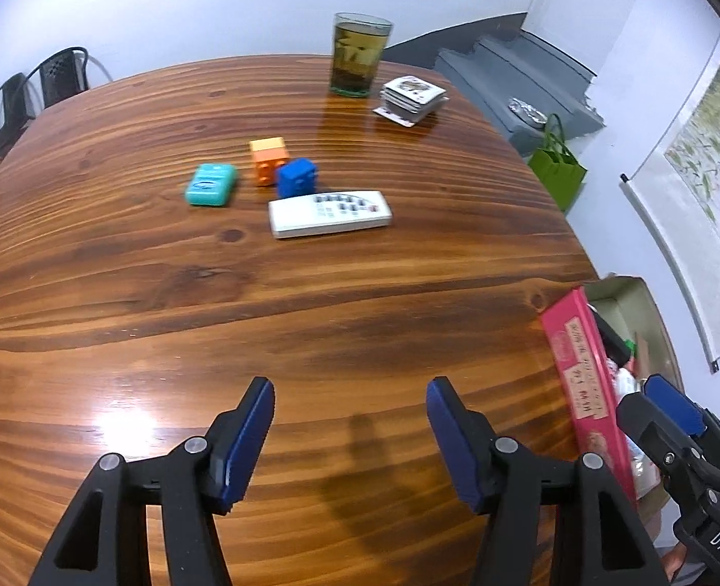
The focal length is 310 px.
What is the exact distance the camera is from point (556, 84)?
1.061 m

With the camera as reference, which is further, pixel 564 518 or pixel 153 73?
pixel 153 73

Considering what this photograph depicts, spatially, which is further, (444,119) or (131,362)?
(444,119)

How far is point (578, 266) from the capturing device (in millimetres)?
331

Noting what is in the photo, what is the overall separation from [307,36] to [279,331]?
1813 millimetres

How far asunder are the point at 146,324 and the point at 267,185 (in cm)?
16.9

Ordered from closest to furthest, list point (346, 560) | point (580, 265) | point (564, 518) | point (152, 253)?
point (564, 518)
point (346, 560)
point (152, 253)
point (580, 265)

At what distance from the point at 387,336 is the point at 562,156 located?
4.009 ft

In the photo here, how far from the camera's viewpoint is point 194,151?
29.9 cm

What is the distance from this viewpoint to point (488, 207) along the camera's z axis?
1.117 ft

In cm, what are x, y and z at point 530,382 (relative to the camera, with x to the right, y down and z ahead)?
(14.8, 7.6, 23.4)

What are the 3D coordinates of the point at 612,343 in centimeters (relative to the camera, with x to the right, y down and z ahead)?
(23.9, 4.4, 22.2)

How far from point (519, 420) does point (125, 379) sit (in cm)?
30.3

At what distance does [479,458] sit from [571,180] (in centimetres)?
133.1

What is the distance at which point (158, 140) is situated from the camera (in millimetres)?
303

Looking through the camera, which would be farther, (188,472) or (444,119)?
(444,119)

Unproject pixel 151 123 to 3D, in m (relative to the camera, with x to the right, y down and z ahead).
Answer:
(-0.290, -0.244, 0.322)

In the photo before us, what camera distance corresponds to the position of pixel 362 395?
20.4 centimetres

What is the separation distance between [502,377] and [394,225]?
6.63 inches

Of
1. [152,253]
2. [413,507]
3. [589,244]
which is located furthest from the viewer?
[589,244]

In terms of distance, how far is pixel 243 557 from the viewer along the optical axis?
0.132 meters

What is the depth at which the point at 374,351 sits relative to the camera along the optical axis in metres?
0.223

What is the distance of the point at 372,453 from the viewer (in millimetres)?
186
